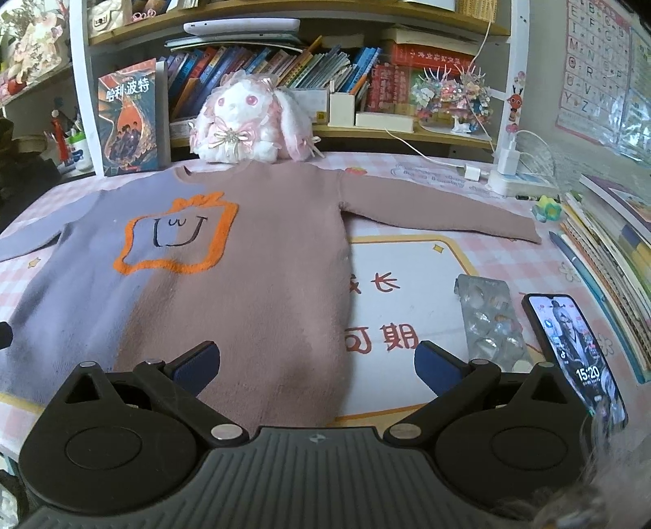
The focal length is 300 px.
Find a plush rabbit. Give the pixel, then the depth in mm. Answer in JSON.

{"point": [248, 123], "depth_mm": 460}

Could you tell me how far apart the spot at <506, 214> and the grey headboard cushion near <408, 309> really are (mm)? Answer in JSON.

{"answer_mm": null}

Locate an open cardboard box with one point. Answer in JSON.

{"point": null}

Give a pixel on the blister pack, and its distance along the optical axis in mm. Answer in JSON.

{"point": [490, 317], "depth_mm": 227}

